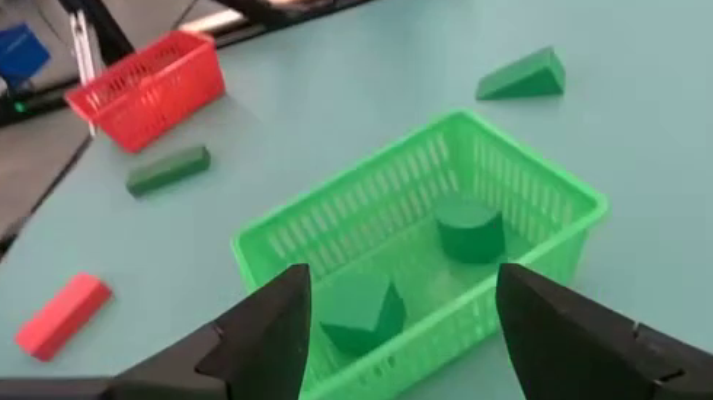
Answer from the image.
[request] Does hugging the left side of the frame give more or less clearance from the small green block at [186, 163] than hugging the right side?
A. more
B. less
[reply] B.
[request] If this photo were flipped upside down, would the red block at [70, 309] appear above the small green block at [186, 163]?
A. no
B. yes
[reply] B.
[request] If this photo were rotated 90 degrees clockwise, would the red block at [70, 309] be above or below the small green block at [186, 163]?
A. above
B. below
[reply] A.
[request] Does a band rising from the image's bottom edge touch the red block at [70, 309] before it touches the small green block at [186, 163]?
A. yes
B. no
[reply] A.
